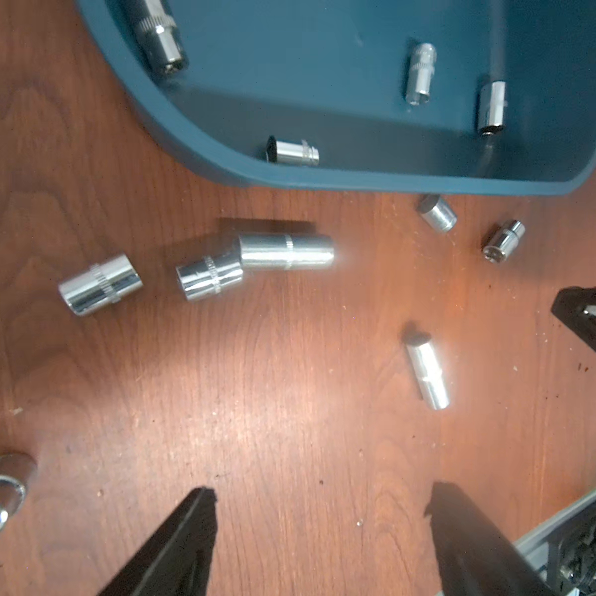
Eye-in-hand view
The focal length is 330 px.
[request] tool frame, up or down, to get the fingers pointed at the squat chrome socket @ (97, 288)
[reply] Up
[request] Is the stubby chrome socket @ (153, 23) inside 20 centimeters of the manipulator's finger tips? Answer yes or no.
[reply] Yes
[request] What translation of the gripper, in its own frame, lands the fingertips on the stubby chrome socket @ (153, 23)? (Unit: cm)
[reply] 6.4 centimeters left, 11.8 centimeters up and 8.9 centimeters forward
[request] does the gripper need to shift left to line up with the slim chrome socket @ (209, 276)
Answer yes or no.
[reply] Yes
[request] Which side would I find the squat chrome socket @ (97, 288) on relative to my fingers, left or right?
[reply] Left
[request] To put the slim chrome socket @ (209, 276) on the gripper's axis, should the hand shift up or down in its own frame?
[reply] Up
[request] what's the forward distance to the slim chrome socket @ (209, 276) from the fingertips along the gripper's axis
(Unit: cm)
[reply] About 6.8 centimeters
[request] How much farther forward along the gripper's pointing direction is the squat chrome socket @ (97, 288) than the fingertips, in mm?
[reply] About 50 millimeters
